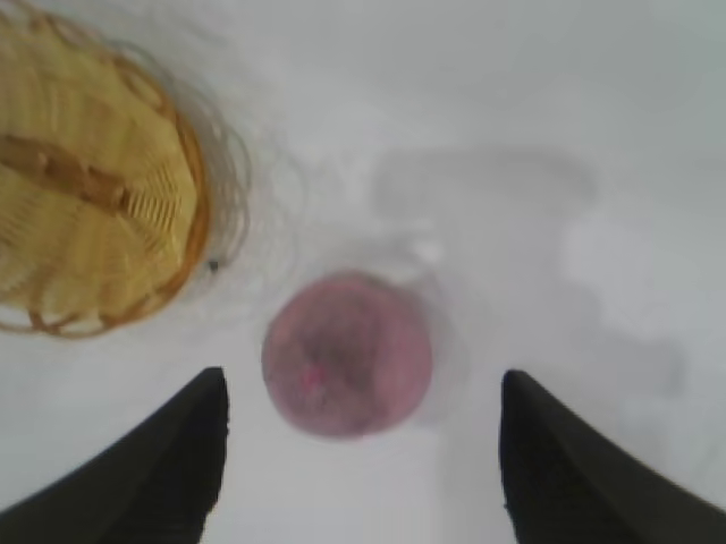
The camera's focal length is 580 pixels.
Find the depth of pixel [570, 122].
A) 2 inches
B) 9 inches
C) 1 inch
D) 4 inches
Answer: B) 9 inches
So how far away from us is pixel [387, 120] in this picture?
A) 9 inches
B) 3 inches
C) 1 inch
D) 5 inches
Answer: A) 9 inches
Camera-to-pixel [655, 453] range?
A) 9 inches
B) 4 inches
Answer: A) 9 inches
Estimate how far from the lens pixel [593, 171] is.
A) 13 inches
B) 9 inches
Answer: B) 9 inches
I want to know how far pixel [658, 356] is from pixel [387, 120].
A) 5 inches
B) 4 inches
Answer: A) 5 inches
